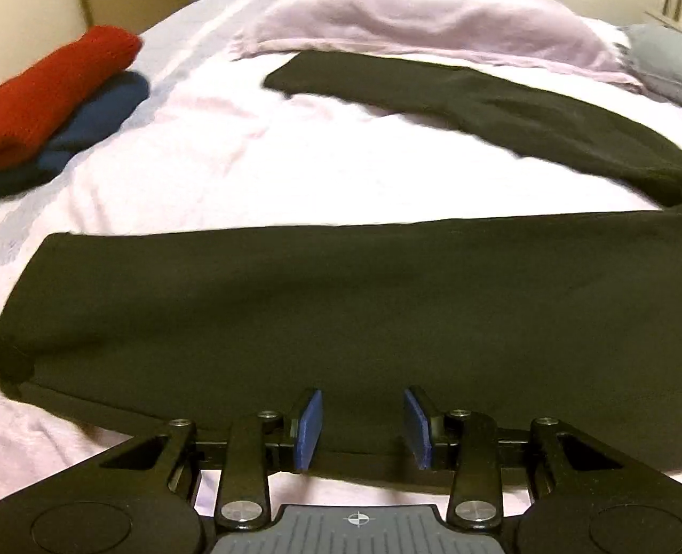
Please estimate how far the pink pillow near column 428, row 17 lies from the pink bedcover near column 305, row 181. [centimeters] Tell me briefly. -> About 44.4 cm.
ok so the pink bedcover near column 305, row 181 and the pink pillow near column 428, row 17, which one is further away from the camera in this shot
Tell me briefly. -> The pink pillow is the farther one.
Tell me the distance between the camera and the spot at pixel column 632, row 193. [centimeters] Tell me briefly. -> Somewhere near 32.6 cm.
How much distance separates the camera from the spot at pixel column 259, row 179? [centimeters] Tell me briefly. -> About 34.4 cm.
